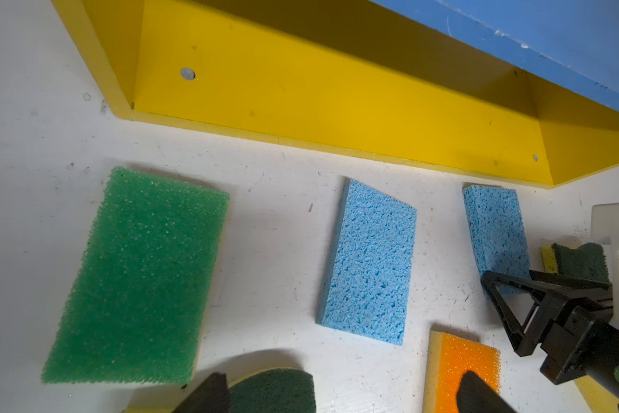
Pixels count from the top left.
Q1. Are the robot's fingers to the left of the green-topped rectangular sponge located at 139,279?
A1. No

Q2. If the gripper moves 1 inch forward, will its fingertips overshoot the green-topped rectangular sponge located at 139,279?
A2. No

